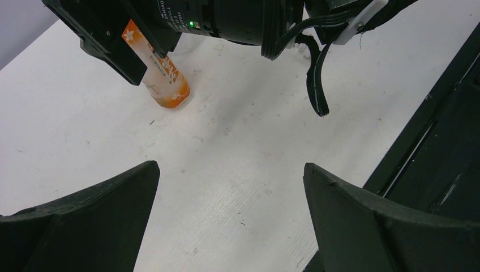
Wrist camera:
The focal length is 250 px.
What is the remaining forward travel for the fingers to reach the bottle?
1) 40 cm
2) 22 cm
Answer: 2) 22 cm
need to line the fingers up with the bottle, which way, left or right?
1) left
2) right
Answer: 1) left
